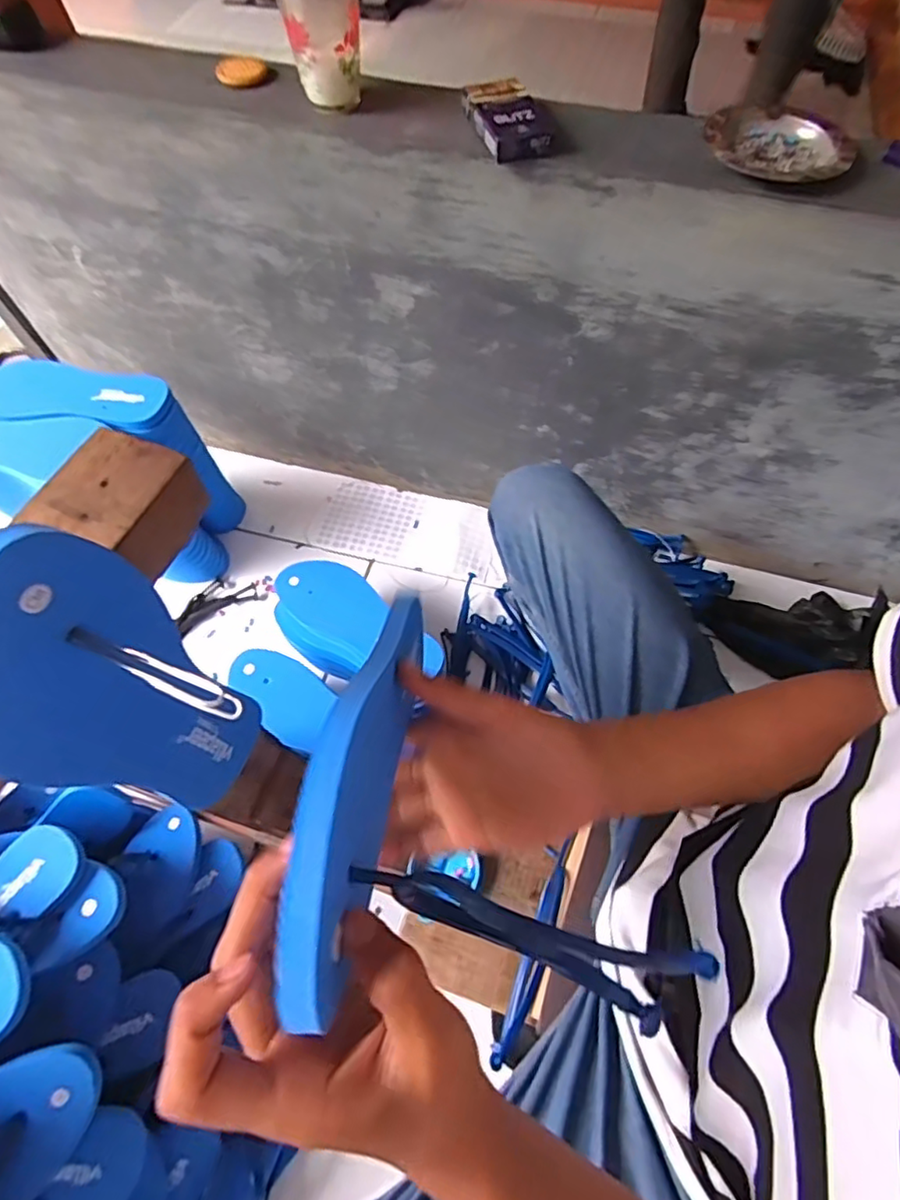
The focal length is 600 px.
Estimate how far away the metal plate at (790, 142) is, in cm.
49.8
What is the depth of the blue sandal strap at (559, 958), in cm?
26.5
